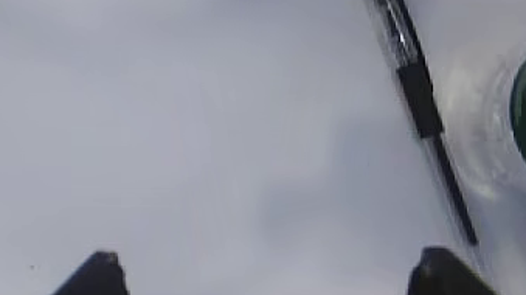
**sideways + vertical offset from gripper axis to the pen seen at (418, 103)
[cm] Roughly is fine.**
The gripper should go 7 cm right and 5 cm down.

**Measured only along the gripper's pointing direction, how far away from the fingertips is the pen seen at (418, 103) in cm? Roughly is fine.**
18 cm ahead.

